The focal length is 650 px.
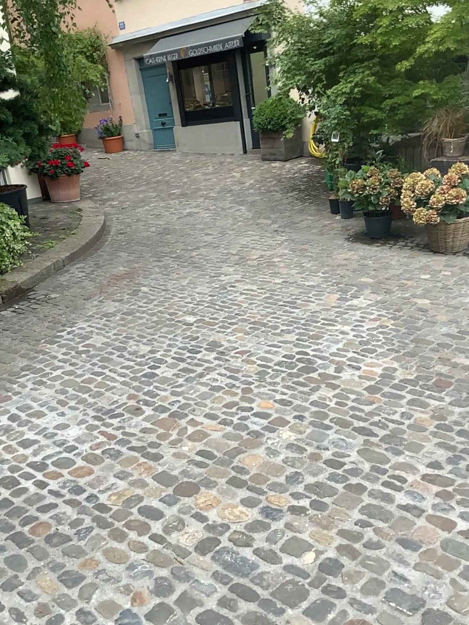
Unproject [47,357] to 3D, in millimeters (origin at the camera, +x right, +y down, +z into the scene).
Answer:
(-1252, 299, 4347)

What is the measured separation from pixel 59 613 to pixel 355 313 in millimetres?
2930

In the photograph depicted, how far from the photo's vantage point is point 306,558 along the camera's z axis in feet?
7.42

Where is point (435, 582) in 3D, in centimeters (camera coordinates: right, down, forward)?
(65, 87, 209)

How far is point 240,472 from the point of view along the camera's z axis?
281 centimetres

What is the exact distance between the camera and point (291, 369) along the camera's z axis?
12.4 ft

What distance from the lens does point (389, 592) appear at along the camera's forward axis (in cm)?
208

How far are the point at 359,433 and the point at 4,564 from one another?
1.61 metres

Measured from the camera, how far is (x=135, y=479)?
2.84 meters

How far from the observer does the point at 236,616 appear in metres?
2.05

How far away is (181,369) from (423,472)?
170 cm

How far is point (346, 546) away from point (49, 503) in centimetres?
123

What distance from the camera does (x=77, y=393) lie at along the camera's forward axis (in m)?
3.74

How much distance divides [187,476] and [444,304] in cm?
246

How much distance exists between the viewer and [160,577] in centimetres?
224

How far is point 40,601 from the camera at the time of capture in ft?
7.15

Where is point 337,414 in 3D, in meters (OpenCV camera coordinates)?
(0.51, 0.51, 3.23)
